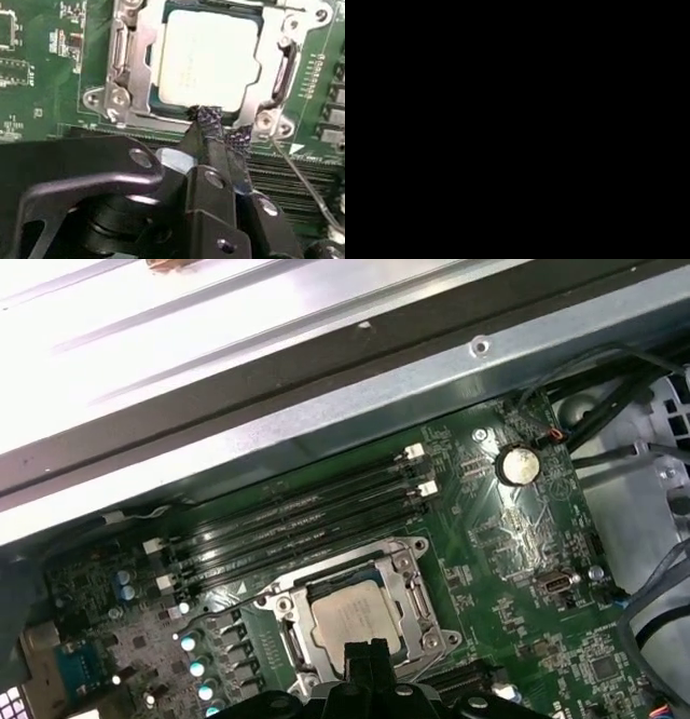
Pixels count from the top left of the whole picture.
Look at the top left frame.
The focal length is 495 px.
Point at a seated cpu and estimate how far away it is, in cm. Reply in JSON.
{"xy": [206, 58], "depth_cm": 21.4}
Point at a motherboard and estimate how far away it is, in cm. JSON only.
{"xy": [2, 34], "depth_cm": 21.6}
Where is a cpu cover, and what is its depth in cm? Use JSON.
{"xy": [128, 48], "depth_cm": 21.4}
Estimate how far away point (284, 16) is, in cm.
20.8
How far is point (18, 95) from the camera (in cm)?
23.1
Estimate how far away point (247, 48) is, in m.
0.213
